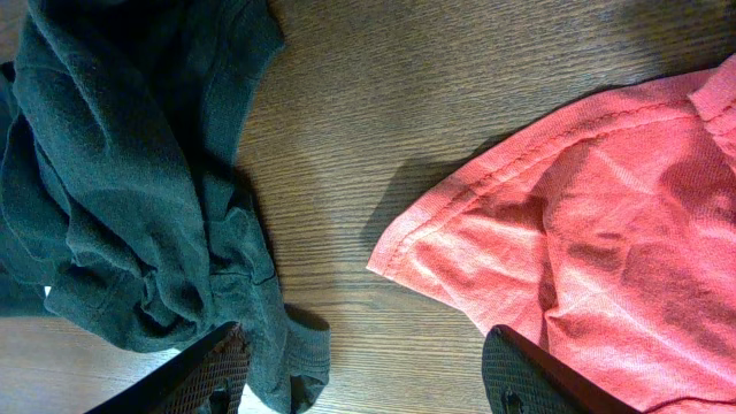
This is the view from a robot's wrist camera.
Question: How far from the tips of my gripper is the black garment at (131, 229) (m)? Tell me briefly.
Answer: Measured at the fingertips, my distance to the black garment at (131, 229) is 0.129 m.

